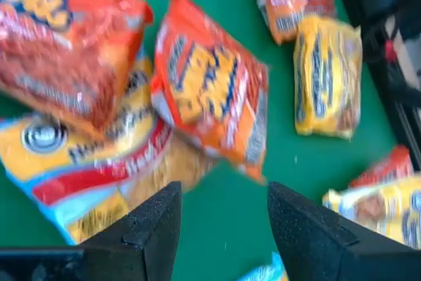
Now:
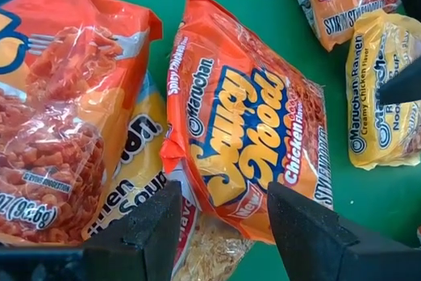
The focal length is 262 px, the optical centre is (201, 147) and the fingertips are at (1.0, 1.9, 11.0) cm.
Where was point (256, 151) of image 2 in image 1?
[212, 93]
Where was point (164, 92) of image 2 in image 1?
[153, 55]
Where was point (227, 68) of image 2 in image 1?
[195, 42]
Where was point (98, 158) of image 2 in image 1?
[113, 84]
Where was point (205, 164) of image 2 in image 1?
[178, 94]
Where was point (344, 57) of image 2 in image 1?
[292, 52]
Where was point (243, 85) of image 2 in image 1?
[207, 54]
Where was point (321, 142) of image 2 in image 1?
[260, 99]
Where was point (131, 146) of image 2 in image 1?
[131, 85]
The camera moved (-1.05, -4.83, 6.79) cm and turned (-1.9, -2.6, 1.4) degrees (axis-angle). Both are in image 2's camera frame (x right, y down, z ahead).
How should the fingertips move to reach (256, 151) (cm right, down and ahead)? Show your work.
In image 1: (212, 93)
Lens distortion: small
Without the rotation = (212, 93) rotated by (1.9, 2.6, -1.4) degrees = (223, 83)
Disparity in y = 83 - 151 = -68 px
Pixels from centre = 83 - 147 = -64 px
Depth = (focal length * move down - pixels from centre * move ahead) / disparity = (262 * (-4.83) - (-64) * 6.79) / (-68) = (-1265.46 - (-434.56)) / (-68) = -830.9 / (-68) = 12.2 cm
Right of the camera = (x - centre x) * depth / focal length = (256 - 201) * 12.2 / 262 = 2.6 cm
Down from the camera = (y - centre y) * depth / focal length = (151 - 147) * 12.2 / 262 = 0.2 cm
Offset = (right, down, depth) - fingertips = (2.6, 0.2, 12.2) - (1.0, 1.9, 11.0) = (1.6, -1.7, 1.2) cm
Between the fingers? no
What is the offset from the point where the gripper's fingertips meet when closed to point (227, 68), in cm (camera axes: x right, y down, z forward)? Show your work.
In image 1: (195, 42)
Lens distortion: small
Without the rotation = (195, 42) rotated by (1.9, 2.6, -1.4) degrees = (204, 32)
Disparity in y = 32 - 68 = -36 px
Pixels from centre = 32 - 147 = -115 px
Depth = (focal length * move down - pixels from centre * move ahead) / disparity = (262 * (-4.83) - (-115) * 6.79) / (-36) = (-1265.46 - (-780.85)) / (-36) = -484.61 / (-36) = 13.5 cm
Right of the camera = (x - centre x) * depth / focal length = (227 - 201) * 13.5 / 262 = 1.3 cm
Down from the camera = (y - centre y) * depth / focal length = (68 - 147) * 13.5 / 262 = -4.1 cm
Offset = (right, down, depth) - fingertips = (1.3, -4.1, 13.5) - (1.0, 1.9, 11.0) = (0.3, -6.0, 2.5) cm
Between the fingers? no
